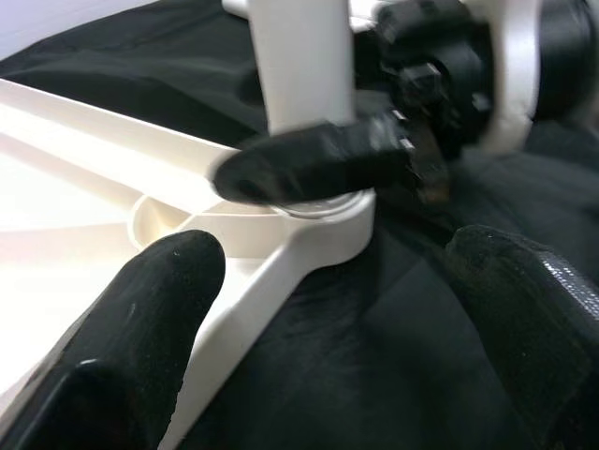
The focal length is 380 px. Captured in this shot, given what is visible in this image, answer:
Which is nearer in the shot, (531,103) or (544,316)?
(544,316)

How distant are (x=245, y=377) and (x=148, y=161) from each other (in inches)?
5.82

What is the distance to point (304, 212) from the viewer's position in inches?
5.77

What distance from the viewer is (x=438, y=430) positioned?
11.8cm

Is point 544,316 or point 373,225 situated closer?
point 544,316

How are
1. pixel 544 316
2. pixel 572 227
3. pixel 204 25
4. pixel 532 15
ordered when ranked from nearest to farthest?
pixel 544 316, pixel 532 15, pixel 572 227, pixel 204 25

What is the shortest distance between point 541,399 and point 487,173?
154 millimetres

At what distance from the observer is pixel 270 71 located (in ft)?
0.42

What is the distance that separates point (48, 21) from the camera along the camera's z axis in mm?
453

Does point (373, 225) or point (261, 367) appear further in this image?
point (373, 225)

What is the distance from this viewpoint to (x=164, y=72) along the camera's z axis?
12.48 inches

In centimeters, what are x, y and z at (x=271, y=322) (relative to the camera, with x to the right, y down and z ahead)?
(-1.3, 3.9, 15.0)

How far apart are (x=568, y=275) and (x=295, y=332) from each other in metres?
0.10

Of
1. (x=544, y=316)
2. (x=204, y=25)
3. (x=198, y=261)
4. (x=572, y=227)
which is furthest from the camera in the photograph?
(x=204, y=25)

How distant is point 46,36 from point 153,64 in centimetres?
22.8

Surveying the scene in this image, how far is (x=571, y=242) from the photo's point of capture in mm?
163

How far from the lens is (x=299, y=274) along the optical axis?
0.16 meters

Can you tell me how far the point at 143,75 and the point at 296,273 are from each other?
9.82 inches

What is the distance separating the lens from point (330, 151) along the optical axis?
0.11 m

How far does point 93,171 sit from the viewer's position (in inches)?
8.21

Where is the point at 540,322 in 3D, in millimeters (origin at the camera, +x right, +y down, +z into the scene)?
(40, 17, 64)

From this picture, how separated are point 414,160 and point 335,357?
73mm

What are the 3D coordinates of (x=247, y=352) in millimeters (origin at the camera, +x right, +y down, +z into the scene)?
(-21, 48, 143)
